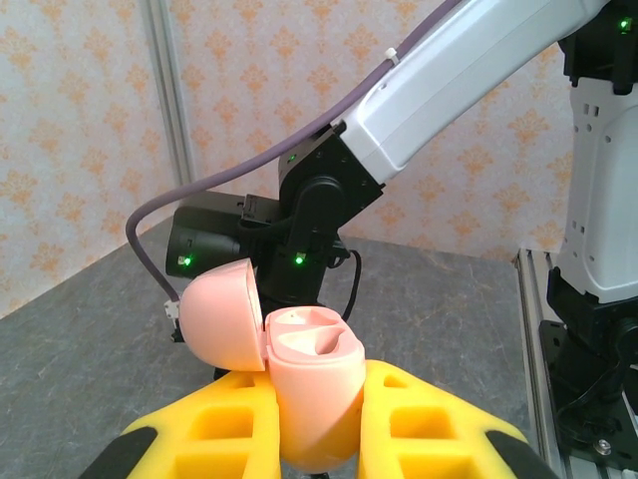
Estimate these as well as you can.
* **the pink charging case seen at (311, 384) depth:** 7.3 cm.
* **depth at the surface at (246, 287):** 7.7 cm.
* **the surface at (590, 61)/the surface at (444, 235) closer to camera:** The surface at (590, 61).
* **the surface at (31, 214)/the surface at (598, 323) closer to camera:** The surface at (598, 323).
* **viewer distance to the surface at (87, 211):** 70.9 cm.
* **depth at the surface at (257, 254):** 31.2 cm.
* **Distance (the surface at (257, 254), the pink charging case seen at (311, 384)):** 24.3 cm.
